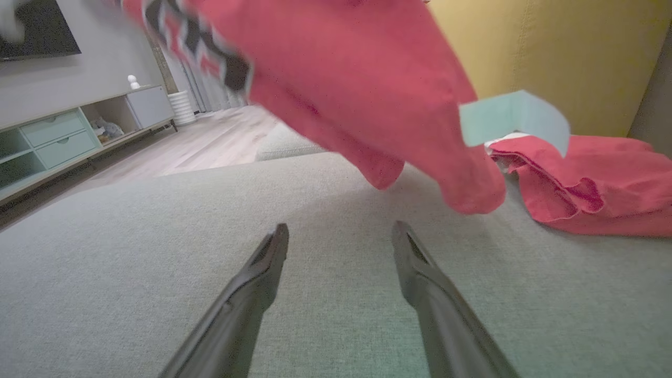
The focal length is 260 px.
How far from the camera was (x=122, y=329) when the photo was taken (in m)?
0.198

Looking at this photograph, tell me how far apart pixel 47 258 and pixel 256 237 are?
0.897 feet

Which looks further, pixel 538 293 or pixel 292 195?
pixel 292 195

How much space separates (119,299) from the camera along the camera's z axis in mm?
222

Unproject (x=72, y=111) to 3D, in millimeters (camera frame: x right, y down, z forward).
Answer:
(-1898, -705, 1763)

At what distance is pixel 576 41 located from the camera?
44.5 centimetres

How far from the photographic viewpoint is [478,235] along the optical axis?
22.0 cm

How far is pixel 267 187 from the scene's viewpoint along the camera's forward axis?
0.347 m

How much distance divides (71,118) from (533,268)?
2.664m

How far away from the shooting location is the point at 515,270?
18.9 cm

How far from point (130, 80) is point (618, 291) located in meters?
3.480

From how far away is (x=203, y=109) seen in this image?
3696 mm

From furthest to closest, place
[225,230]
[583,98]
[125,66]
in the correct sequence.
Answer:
[125,66]
[583,98]
[225,230]

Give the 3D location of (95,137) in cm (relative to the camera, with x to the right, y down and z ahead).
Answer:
(-185.3, -55.6, 191.5)

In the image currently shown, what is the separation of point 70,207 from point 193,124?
3.053 metres

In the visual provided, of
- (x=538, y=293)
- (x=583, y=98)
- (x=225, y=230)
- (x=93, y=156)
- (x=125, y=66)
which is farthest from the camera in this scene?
(x=125, y=66)

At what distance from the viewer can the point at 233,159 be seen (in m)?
1.690

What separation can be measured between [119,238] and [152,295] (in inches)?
5.21

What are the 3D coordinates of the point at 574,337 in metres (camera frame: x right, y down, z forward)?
(0.142, 0.077, 0.148)

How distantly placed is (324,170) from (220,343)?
322mm

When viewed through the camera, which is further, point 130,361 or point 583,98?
point 583,98

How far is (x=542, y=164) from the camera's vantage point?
0.220 meters

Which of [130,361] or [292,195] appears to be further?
[292,195]
